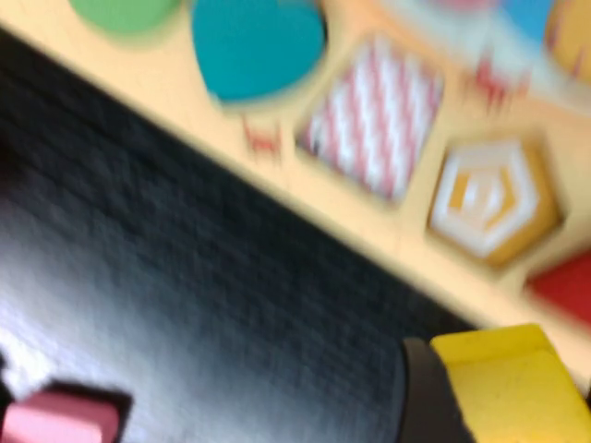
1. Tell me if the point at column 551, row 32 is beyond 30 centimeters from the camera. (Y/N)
N
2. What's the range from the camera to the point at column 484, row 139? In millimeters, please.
153 millimeters, roughly.
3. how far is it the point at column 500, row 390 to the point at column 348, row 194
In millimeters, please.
73 millimeters or so.
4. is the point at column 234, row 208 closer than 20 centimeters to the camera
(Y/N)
Y
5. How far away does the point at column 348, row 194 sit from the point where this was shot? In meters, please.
The depth is 0.162 meters.
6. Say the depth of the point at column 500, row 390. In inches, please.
Approximately 4.1 inches.
